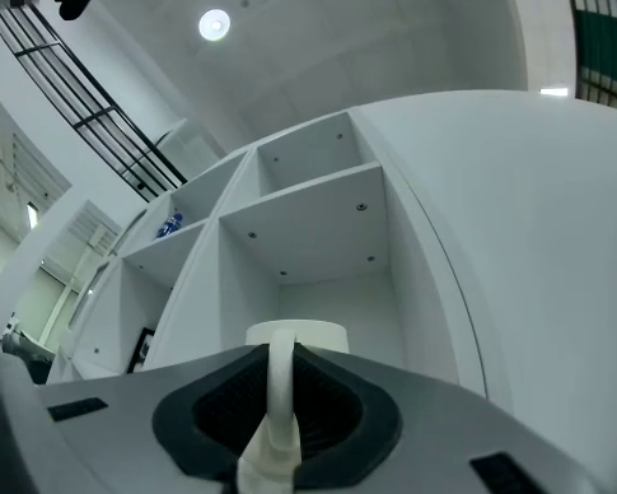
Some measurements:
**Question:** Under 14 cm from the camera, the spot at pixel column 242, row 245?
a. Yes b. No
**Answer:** b

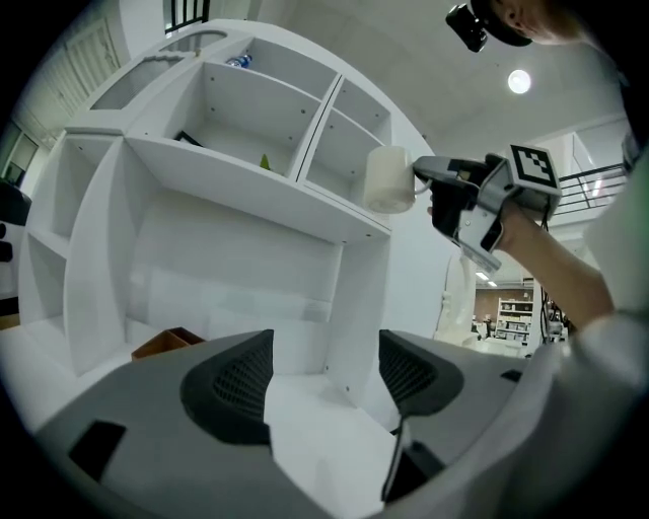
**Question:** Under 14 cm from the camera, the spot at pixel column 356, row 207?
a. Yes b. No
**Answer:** b

